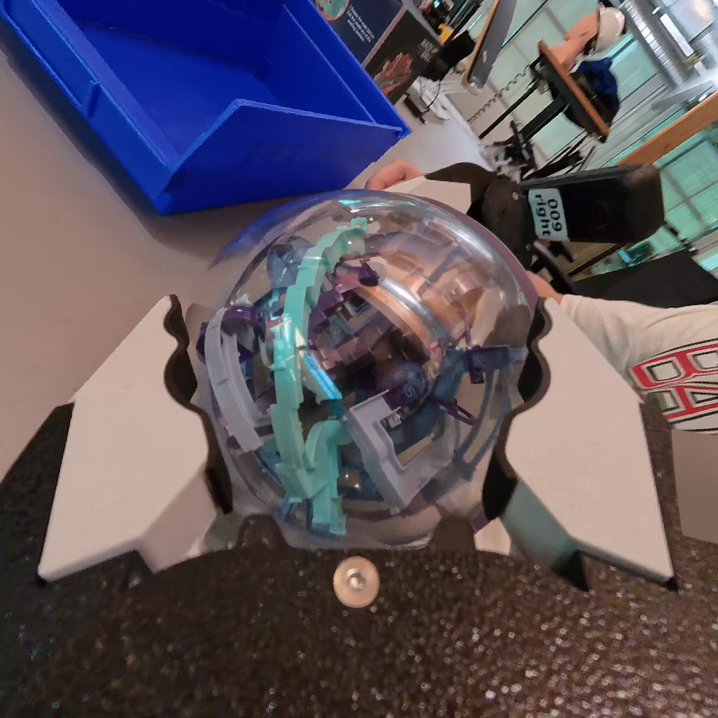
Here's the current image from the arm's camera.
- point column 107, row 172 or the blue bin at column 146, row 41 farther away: the blue bin at column 146, row 41
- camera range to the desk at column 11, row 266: 6.7 inches
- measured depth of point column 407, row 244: 5.4 inches
